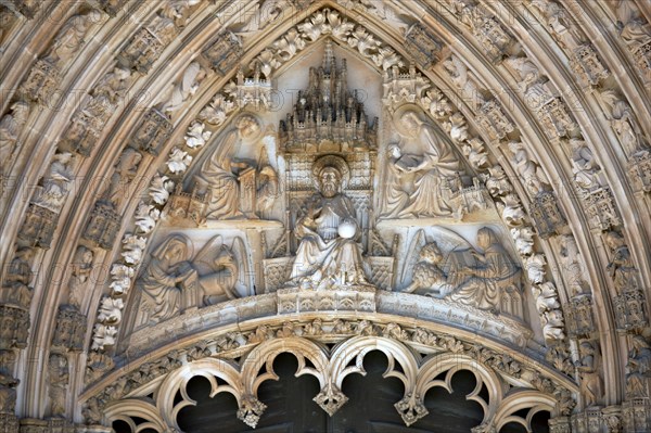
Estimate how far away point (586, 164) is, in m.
10.922
